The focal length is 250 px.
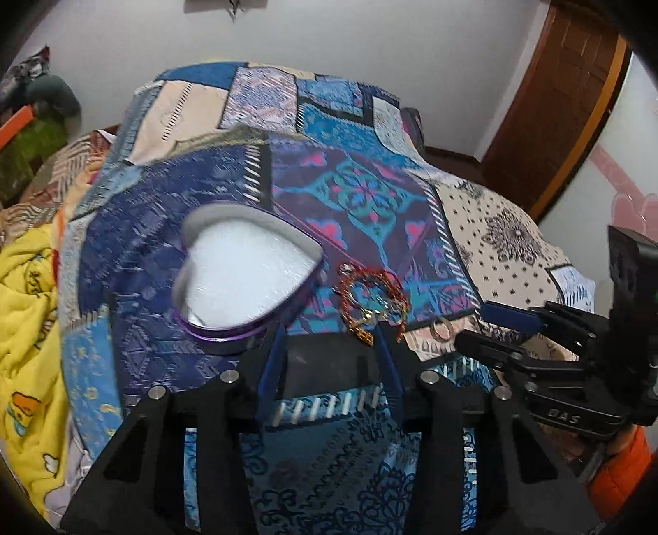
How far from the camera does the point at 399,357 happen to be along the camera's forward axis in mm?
89

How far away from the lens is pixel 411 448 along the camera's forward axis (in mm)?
118

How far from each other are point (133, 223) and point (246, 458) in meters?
0.197

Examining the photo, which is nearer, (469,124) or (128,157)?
(128,157)

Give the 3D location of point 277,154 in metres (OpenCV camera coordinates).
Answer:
(-0.056, -0.116, 0.244)

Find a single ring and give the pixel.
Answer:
(441,329)

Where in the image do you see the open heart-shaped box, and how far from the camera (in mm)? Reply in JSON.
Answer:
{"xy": [246, 267], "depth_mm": 155}

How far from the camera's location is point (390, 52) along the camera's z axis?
3.436 ft

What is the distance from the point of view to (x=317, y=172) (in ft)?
0.801

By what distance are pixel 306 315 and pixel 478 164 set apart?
2.352 metres

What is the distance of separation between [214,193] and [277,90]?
19.33 inches

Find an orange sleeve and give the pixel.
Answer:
(617, 473)

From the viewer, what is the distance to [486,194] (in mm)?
328

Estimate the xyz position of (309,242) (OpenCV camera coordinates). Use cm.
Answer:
(-1.4, -1.5, 16.8)

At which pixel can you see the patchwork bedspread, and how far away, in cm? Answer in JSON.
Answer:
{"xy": [354, 194], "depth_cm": 24.1}

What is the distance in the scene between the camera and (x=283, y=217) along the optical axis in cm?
21.7

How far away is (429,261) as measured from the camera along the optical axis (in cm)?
23.8

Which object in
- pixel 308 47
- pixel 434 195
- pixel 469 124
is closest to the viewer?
pixel 434 195

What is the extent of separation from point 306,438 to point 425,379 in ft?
0.267

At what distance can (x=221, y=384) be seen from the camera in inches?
2.72

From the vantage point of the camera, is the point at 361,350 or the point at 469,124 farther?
the point at 469,124

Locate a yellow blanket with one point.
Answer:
[29,312]
